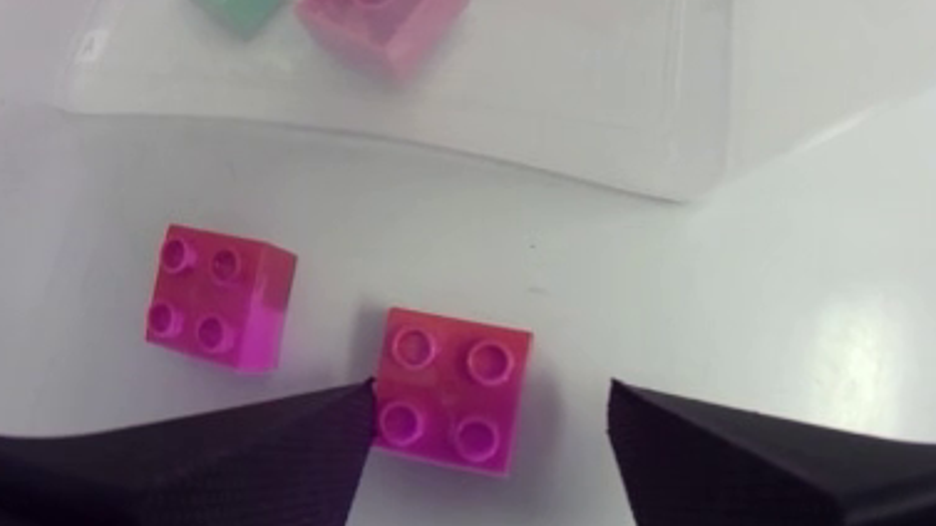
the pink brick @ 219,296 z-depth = 12.3 centimetres
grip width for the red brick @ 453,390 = 3.1 centimetres
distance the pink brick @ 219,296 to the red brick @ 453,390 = 6.0 centimetres
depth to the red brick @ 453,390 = 11.5 centimetres
